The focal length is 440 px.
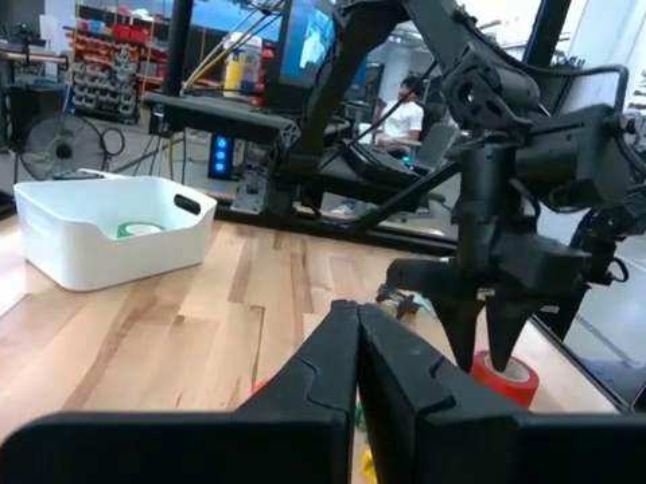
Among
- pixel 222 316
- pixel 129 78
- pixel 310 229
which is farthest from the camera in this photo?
pixel 129 78

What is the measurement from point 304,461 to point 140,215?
24.81 inches

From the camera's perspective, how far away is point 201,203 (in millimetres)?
571

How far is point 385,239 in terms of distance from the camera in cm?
78.8

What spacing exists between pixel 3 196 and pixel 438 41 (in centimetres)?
60.6

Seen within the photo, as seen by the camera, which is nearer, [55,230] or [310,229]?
[55,230]

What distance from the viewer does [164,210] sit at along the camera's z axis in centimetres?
62.3

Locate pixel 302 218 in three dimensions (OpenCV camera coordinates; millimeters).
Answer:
(-38, -41, 773)

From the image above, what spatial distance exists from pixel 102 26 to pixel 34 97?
2.910 feet

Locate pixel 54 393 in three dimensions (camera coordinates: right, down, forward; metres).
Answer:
(-0.199, 0.112, 0.315)

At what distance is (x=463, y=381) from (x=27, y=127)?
3.952 m

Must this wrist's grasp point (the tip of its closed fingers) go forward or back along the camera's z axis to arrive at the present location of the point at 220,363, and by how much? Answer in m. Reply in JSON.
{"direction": "forward", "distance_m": 0.277}

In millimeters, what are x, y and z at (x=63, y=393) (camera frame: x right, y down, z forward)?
(-193, 113, 317)

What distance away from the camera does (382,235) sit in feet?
2.572

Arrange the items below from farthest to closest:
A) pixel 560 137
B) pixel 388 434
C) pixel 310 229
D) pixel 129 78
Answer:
1. pixel 129 78
2. pixel 310 229
3. pixel 560 137
4. pixel 388 434

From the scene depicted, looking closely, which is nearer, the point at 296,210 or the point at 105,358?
the point at 105,358

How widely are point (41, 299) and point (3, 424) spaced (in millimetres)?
169

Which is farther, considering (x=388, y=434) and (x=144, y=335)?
(x=144, y=335)

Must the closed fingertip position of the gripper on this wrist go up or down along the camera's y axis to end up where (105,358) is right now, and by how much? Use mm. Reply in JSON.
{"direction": "down", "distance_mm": 78}

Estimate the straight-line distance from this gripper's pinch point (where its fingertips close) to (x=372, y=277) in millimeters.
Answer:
543

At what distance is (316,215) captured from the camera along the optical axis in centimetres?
79.2

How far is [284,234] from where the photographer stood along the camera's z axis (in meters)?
0.733

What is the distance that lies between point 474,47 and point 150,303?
402 mm

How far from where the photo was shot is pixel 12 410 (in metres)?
0.291

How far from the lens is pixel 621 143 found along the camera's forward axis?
12.62 inches

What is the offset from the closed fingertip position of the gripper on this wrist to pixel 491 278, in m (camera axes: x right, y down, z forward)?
(0.133, 0.011, 0.256)

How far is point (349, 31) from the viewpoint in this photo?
1.821 feet
